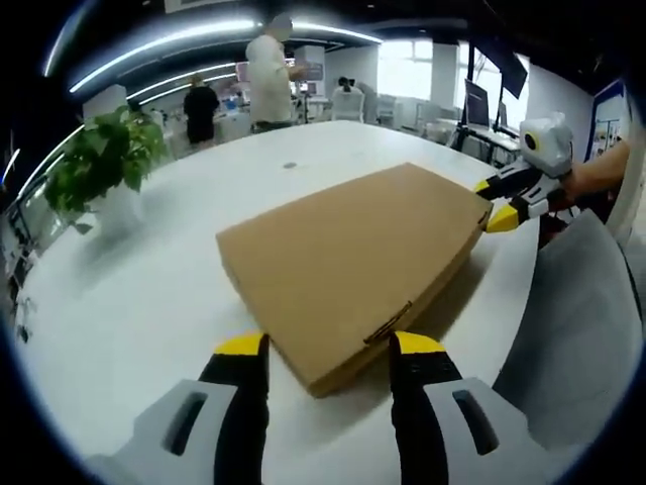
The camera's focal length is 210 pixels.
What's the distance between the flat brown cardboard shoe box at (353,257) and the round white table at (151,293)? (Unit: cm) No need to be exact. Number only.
30
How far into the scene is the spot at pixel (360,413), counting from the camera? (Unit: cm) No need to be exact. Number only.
14
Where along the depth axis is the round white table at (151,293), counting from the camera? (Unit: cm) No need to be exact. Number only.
22
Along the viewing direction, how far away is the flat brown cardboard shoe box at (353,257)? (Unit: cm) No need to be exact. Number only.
15
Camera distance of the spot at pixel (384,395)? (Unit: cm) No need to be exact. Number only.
15
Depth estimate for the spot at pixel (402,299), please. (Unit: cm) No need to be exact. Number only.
12
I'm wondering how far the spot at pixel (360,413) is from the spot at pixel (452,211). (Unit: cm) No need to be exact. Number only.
22
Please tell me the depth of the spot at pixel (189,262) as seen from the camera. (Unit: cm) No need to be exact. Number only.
28
